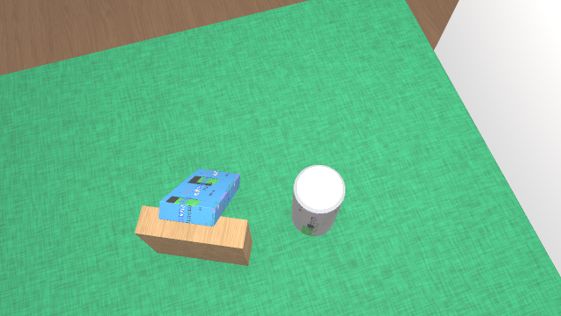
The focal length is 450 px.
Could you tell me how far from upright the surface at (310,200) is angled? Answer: About 89 deg
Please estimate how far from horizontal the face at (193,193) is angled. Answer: About 54 deg
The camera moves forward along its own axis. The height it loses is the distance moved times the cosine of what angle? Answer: About 24 deg
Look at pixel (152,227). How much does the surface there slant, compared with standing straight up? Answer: About 90 deg
